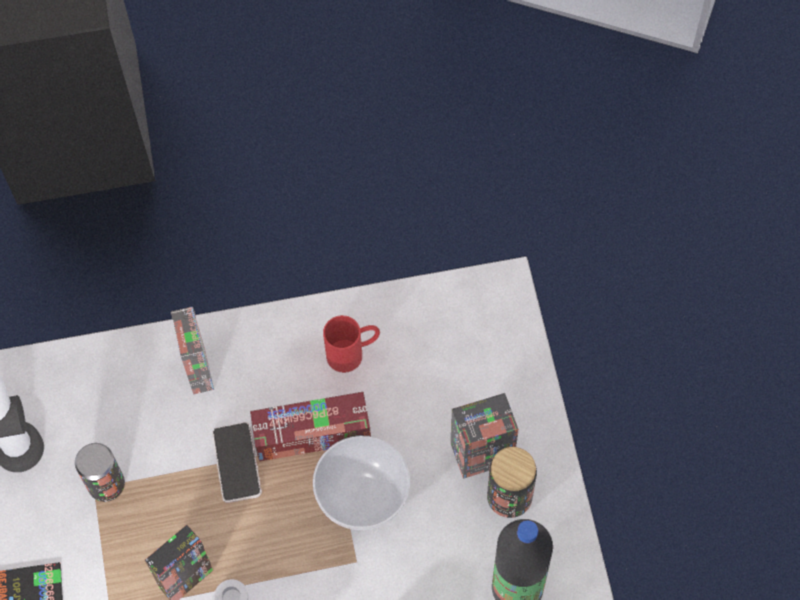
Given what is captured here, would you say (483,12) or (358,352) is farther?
(483,12)

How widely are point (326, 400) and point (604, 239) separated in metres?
1.406

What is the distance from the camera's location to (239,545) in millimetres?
2797

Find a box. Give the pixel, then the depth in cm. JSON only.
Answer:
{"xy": [308, 425], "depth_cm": 281.3}

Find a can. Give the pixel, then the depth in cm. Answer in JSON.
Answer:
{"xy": [99, 472], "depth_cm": 272.9}

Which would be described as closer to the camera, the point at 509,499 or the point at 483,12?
the point at 509,499

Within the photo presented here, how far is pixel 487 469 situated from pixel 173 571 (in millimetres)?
573

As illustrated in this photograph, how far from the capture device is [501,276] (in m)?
3.014

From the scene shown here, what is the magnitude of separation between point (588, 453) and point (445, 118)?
0.971 m

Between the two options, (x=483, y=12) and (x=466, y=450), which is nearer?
(x=466, y=450)

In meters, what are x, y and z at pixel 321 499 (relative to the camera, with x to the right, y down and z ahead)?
(-0.134, 0.340, 2.789)

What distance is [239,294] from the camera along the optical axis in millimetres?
3995

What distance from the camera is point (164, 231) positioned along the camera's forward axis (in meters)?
4.074

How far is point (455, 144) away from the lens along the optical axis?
4.172 meters

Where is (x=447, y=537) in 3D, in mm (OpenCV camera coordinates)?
(81, 406, 2798)

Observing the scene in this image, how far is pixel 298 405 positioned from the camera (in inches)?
111.40

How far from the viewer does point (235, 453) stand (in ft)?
9.387

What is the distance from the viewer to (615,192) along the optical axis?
410.4 cm

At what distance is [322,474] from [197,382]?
280mm
